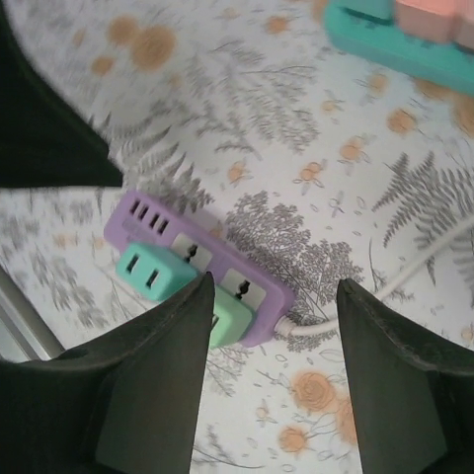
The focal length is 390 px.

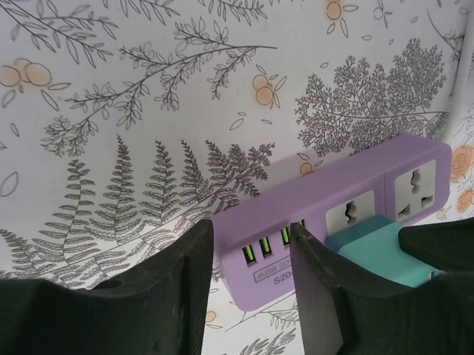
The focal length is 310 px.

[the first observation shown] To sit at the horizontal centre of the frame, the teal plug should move right.
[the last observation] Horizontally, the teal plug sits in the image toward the right.
